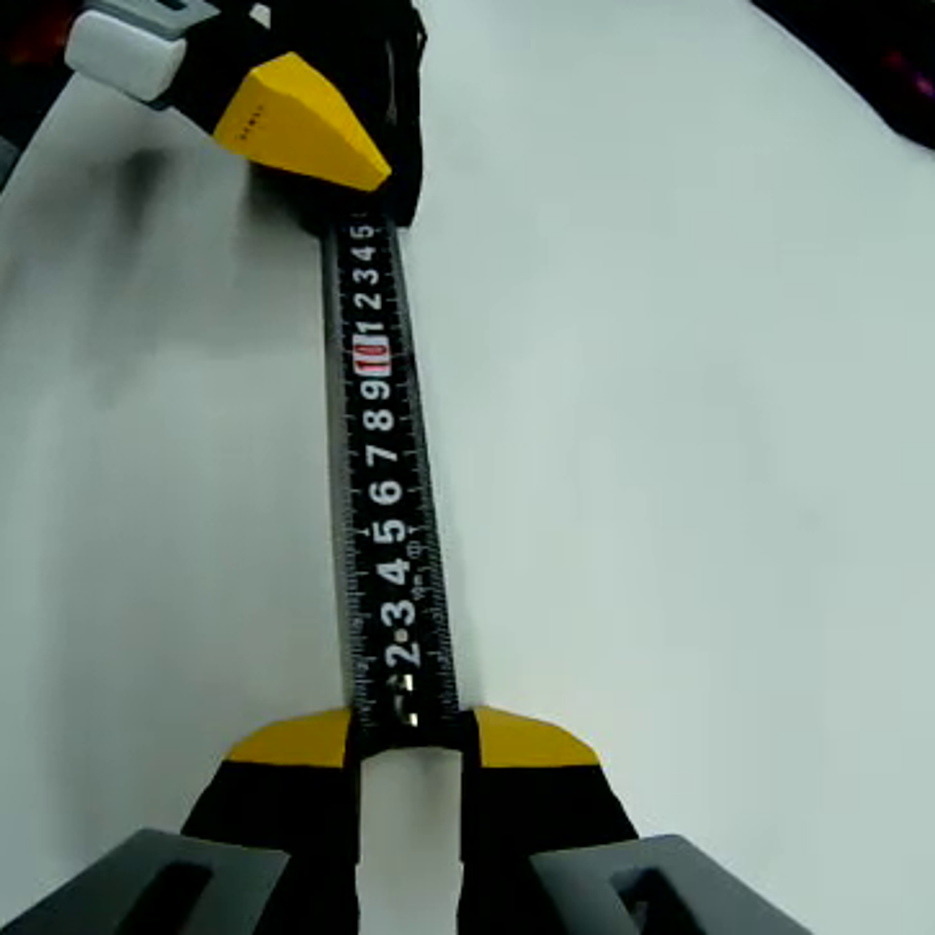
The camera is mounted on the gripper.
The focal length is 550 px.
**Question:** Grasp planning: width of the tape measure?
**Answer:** About 20 millimetres

